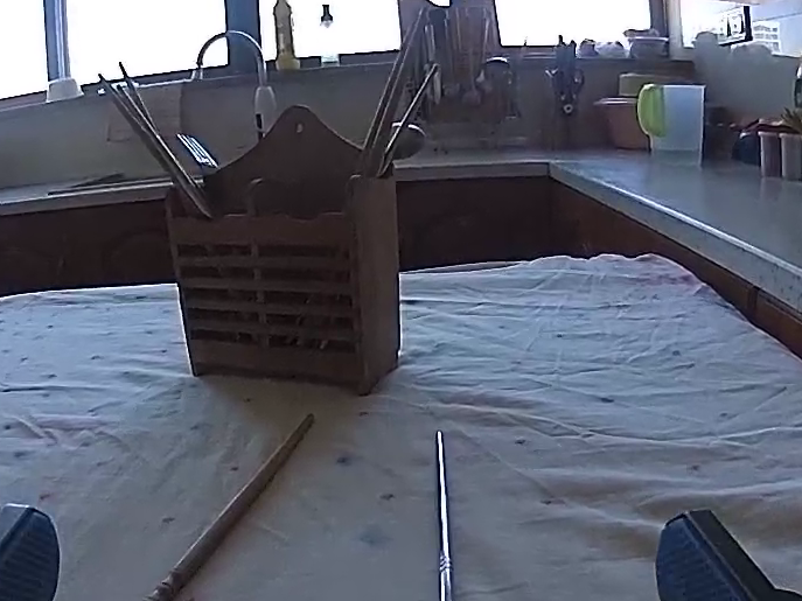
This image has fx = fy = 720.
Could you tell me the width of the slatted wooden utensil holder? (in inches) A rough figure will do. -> roughly 6 inches
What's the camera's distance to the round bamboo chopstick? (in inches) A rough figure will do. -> I'd estimate 13 inches.
